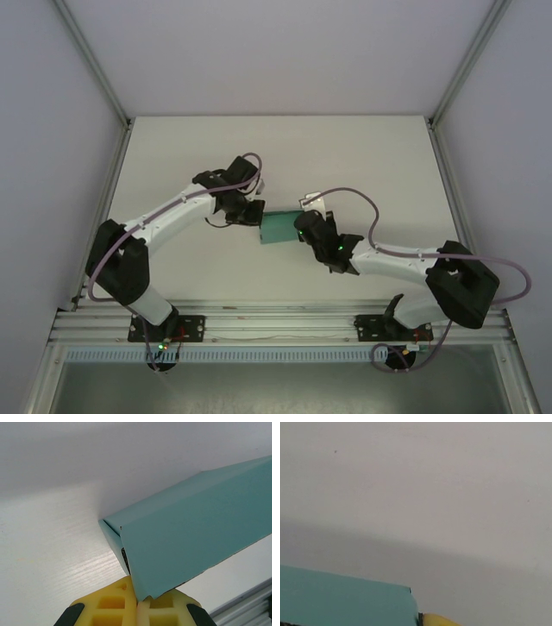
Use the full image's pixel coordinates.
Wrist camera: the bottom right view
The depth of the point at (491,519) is 0.247 m.
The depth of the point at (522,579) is 0.225 m.
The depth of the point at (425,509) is 0.246 m.
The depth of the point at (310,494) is 0.243 m.
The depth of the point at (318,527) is 0.230 m.
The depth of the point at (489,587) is 0.219 m.
